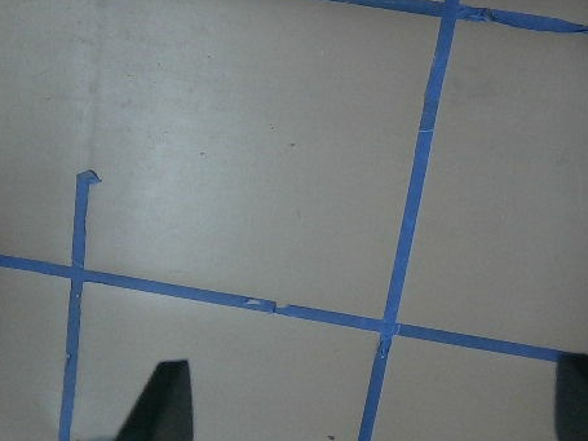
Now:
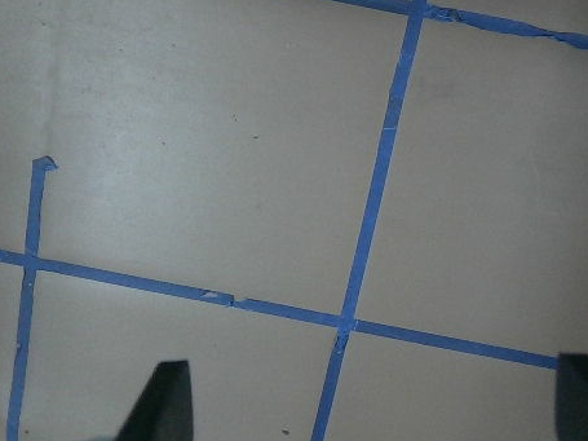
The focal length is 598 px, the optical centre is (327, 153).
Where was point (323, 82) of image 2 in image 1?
[358, 87]
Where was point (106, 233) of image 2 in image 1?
[149, 244]
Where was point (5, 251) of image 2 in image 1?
[53, 264]
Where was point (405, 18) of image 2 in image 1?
[437, 20]
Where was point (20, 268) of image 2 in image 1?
[67, 280]
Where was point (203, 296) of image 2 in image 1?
[246, 304]
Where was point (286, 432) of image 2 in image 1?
[331, 438]
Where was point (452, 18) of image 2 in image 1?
[486, 18]
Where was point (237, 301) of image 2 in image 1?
[279, 308]
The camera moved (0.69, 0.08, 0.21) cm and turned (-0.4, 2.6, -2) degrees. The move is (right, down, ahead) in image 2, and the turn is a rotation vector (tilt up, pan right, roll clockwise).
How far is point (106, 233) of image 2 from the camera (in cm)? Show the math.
Same point in image 1: (149, 244)
Lens distortion: small
With the camera's turn undone = (149, 244) rotated by (0.4, -2.6, 2) degrees = (116, 234)
Disparity in x = 116 - 106 = 10 px
Pixels from centre = 116 - 327 = -211 px
Depth = (focal length × move right - pixels from centre × move ahead) / disparity = (598 × 0.69 - (-211) × 0.21) / 10 = (412.62 - (-44.31)) / 10 = 456.93 / 10 = 45.7 cm
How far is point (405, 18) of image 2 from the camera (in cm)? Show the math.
Same point in image 1: (437, 20)
Lens distortion: small
With the camera's turn undone = (437, 20) rotated by (0.4, -2.6, 2) degrees = (414, 20)
Disparity in x = 414 - 405 = 9 px, too small to triangulate
Depth ≈ 41.8 cm
